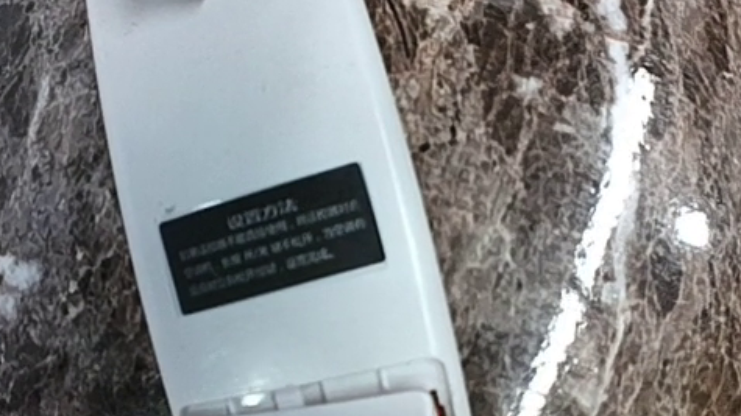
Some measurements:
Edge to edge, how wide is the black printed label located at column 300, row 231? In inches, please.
around 0.6 in
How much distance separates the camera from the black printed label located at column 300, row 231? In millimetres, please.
around 88 mm
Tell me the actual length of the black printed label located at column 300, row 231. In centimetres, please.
around 3.6 cm
